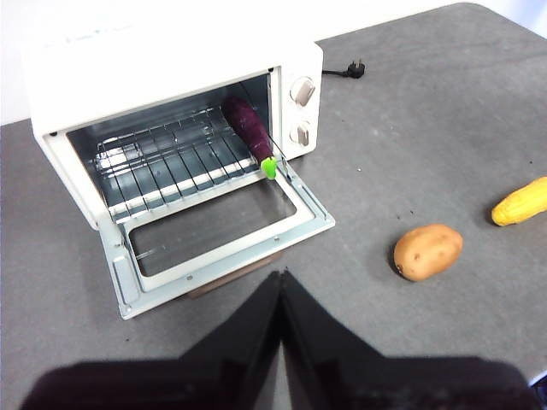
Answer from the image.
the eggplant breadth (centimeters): 3.8
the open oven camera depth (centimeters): 51.0
